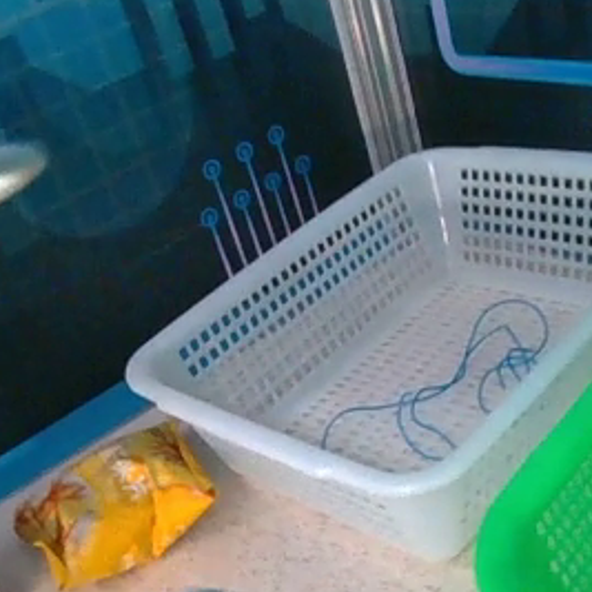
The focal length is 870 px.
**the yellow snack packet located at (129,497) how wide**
11.6 centimetres

